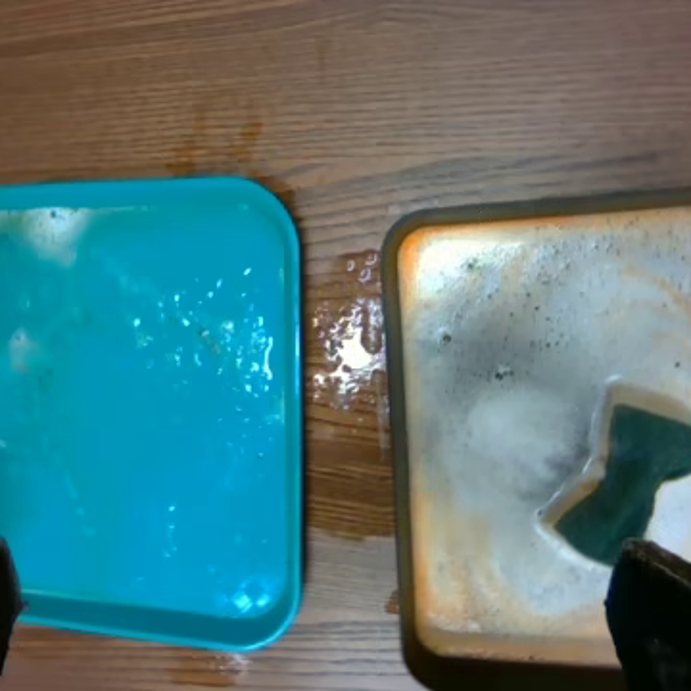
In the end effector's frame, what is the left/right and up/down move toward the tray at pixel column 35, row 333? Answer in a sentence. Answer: Move the gripper 19.2 cm to the left and 10.2 cm down.
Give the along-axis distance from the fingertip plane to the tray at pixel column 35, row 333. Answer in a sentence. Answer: Along the tool axis, the tray at pixel column 35, row 333 sits beyond the tool tip by 32.2 cm.
